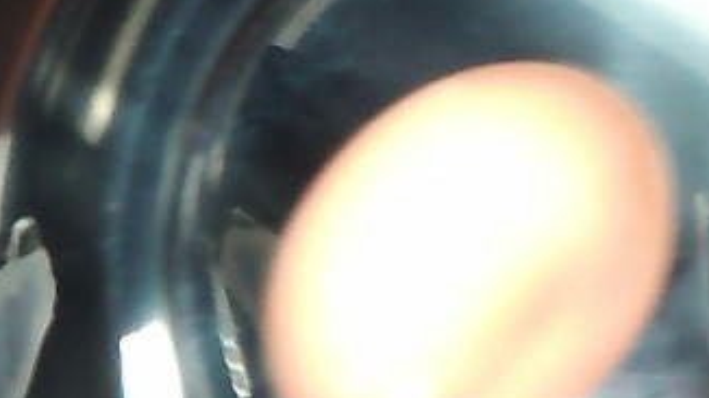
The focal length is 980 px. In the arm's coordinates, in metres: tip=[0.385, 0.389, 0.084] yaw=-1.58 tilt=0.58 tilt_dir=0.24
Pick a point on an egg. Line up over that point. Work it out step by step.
Egg: at (468, 262)
Where the gripper would land: (392, 249)
Gap right in the image ~ 0.012 m
Gap up in the image ~ -0.001 m
Image right, in the arm's axes = (cos(yaw), sin(yaw)) = (cos(-1.58), sin(-1.58)) = (-0.009, -1.000)
Image up, in the arm's axes = (-sin(yaw), cos(yaw)) = (1.000, -0.009)
Move = gap right * image right + gap up * image up = 0.012 * (-0.009, -1.000) + (-0.001) * (1.000, -0.009) = (-0.001, -0.012) m
New position = tip + move = (0.385, 0.389) + (-0.001, -0.012) = (0.384, 0.377) m
Distance to move = sqrt((-0.001)**2 + (-0.012)**2) = 0.012 m
Lined up already (within 0.02 m)? 0.012 < 0.02, so yes
